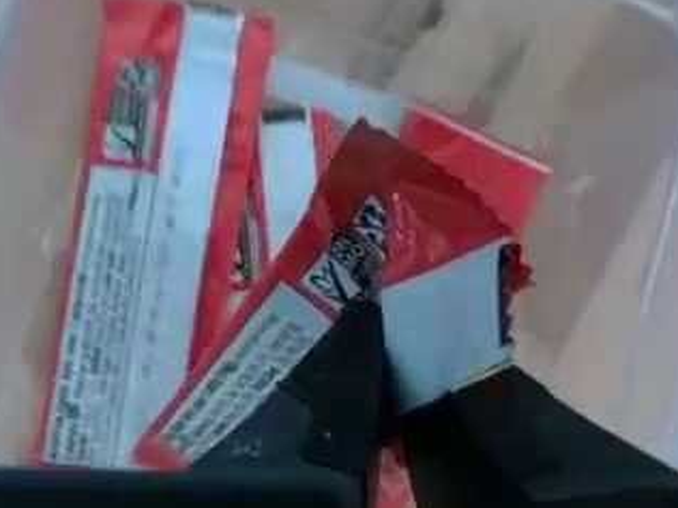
1. Does the camera see pixel x=415, y=112 from a shorter distance than pixel x=434, y=215?
nope
2. Nearer to camera: pixel x=586, y=408, or pixel x=93, y=369?
The closer one is pixel x=93, y=369.
3. Are the camera and pixel x=138, y=213 separated by more than 27 cm?
nope
4. camera to pixel x=209, y=86 distance pls
Use centimetres. No need to be exact.
19 cm or so.
5. Say the depth of pixel x=97, y=380. Use centimetres. No need to be exact.
The depth is 19 cm.
6. Distance, pixel x=209, y=86 to pixel x=434, y=215? Use centimetres. No need to be exact.
Close to 12 cm.
